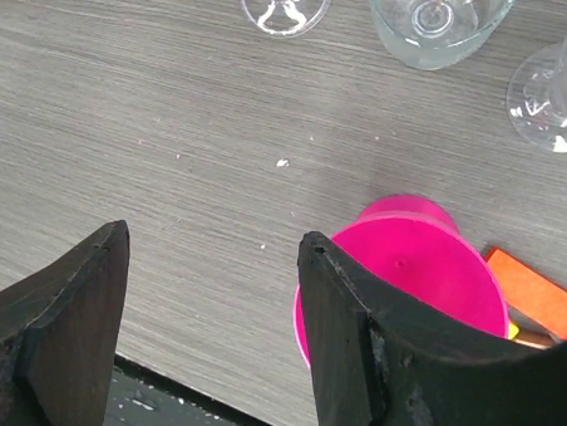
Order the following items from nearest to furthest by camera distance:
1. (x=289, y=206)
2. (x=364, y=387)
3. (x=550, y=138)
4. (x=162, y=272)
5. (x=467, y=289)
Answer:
(x=364, y=387) → (x=467, y=289) → (x=550, y=138) → (x=289, y=206) → (x=162, y=272)

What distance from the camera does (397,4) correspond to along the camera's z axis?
0.26 meters

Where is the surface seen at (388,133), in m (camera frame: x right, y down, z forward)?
(0.070, -0.054, 0.378)

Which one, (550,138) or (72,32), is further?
(72,32)

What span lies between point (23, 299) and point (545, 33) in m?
0.36

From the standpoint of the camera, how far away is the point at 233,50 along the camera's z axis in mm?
394

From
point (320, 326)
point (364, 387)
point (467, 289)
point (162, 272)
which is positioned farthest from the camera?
point (162, 272)

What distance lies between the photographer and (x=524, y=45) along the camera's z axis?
354 millimetres

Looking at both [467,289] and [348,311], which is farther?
[467,289]

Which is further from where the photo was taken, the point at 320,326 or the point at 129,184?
the point at 129,184

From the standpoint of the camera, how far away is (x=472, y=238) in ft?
1.23

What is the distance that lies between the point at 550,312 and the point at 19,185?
16.15 inches

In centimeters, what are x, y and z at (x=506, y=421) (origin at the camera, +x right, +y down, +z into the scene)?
(1.9, 1.8, 5.1)

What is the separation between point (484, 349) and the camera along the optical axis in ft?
0.24

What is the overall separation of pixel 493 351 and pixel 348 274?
0.134 feet

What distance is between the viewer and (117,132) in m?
0.42

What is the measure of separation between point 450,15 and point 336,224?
171 mm

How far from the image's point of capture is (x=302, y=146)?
39.1 centimetres

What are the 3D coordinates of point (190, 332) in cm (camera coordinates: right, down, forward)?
(-7.4, 9.3, 42.6)

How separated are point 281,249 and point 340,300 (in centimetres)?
30.3

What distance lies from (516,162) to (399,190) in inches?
2.90

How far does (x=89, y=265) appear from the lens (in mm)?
108

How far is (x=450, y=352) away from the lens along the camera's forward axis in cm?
7.2
